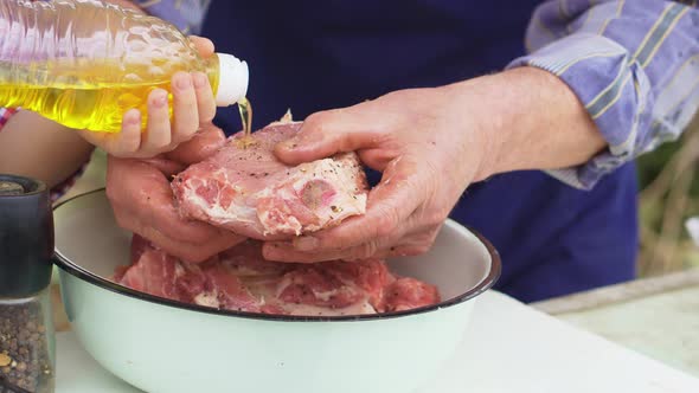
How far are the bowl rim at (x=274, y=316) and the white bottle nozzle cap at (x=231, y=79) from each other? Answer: around 16.1 cm
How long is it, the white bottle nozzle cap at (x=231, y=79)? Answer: around 3.2 cm
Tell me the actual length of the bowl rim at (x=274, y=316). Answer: around 27.7 cm
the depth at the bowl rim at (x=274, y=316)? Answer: around 71.2 cm
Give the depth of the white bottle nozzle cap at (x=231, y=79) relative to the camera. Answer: around 77.5 cm
